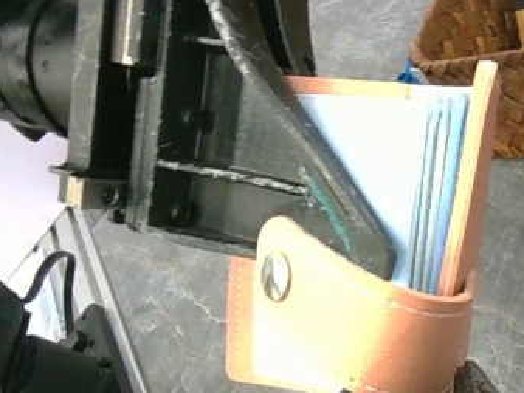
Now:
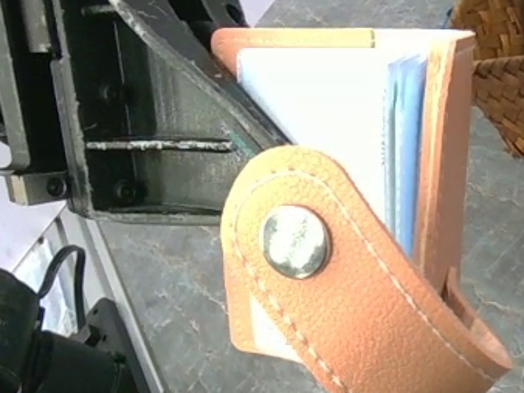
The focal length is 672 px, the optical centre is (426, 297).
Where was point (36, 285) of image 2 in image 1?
[23, 291]
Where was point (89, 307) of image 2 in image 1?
[78, 312]
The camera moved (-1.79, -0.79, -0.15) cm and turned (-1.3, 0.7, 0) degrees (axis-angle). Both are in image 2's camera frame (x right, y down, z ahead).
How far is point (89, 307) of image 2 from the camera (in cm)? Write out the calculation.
In image 1: (78, 312)
Lens distortion: small
Corrected for the turn = (78, 312) rotated by (1.3, -0.7, 0) degrees = (68, 297)
Parallax in x = 68 - 89 = -21 px
Pixels from centre = 68 - 426 = -358 px
Depth = (focal length * move right - pixels from centre * move ahead) / parallax = (672 * (-1.79) - (-358) * (-0.15)) / (-21) = (-1202.88 - 53.7) / (-21) = -1256.58 / (-21) = 59.8 cm
